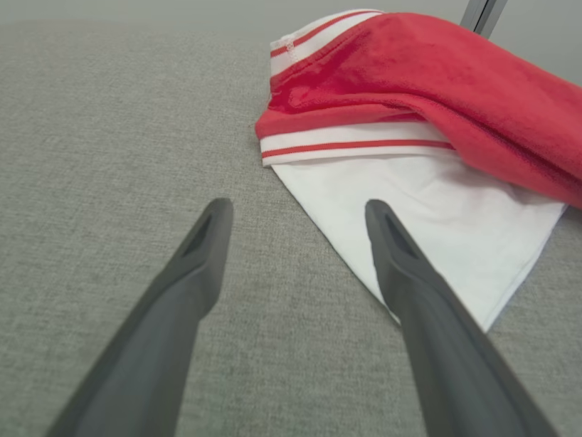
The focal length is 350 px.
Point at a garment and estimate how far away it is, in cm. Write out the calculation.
Location: (479, 221)
Endpoints: (274, 134), (521, 282)
Apparent size = sqrt((521 - 274)^2 + (282 - 134)^2) = 288 px
True size: about 14.6 cm
Distance = focal length * true size / apparent size = 350 * 14.6 / 288 = 17.7 cm
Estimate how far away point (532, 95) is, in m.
0.194
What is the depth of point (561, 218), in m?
0.198
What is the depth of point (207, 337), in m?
0.129
